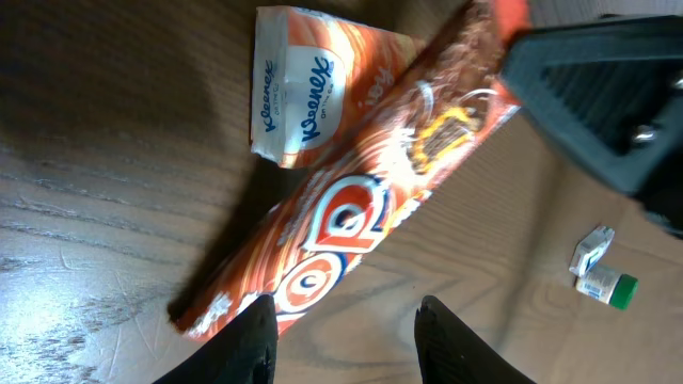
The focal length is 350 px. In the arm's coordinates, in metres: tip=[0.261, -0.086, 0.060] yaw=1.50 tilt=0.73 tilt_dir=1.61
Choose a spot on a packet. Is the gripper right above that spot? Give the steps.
Packet: at (446, 106)
Going straight down, the gripper lands at: (243, 235)
Error right in the image ≈ 0.066 m
Error up in the image ≈ 0.049 m
Image right, in the arm's axes = (cos(yaw), sin(yaw)) = (cos(1.50), sin(1.50)) = (0.071, 0.997)
Image up, in the arm's axes = (-sin(yaw), cos(yaw)) = (-0.997, 0.071)
Move = error right × image right + error up × image up = 0.066 × (0.071, 0.997) + 0.049 × (-0.997, 0.071) = (-0.044, 0.069) m
Goal = tip + move = (0.261, -0.086) + (-0.044, 0.069) = (0.217, -0.017) m
Length of the move = √((-0.044)² + 0.069²) = 0.082 m
Lined up (within 0.02 m)? 0.082 ≥ 0.02, so no
